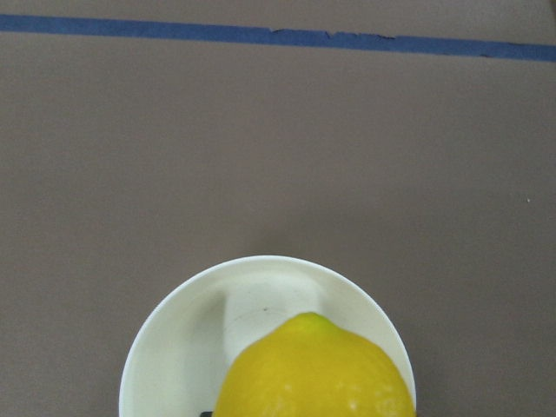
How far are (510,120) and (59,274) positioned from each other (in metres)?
0.256

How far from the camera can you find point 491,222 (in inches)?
8.58

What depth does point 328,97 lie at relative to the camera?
0.724 feet

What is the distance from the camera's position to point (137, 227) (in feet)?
0.699

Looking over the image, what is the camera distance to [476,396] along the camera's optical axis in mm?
210

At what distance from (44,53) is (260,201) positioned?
14.2cm

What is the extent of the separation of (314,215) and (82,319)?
132 mm

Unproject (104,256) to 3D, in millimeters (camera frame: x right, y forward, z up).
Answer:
(-91, 212, -24)

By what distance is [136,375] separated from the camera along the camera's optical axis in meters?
0.165

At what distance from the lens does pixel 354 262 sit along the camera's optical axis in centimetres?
21.4

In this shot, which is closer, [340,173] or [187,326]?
[187,326]

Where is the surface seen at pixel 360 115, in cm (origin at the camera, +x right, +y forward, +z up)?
(4.5, 22.1, 5.2)

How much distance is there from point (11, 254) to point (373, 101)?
20.9 centimetres

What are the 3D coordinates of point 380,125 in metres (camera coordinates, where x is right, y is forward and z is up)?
(0.056, 0.220, 0.047)

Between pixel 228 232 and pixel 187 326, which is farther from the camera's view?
pixel 228 232

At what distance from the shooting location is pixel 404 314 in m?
0.213

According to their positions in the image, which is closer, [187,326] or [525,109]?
[187,326]

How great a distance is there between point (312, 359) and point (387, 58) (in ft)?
0.534

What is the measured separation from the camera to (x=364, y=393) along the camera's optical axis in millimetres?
161

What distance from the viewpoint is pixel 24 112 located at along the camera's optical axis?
0.216 meters

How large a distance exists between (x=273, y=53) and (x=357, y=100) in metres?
0.053
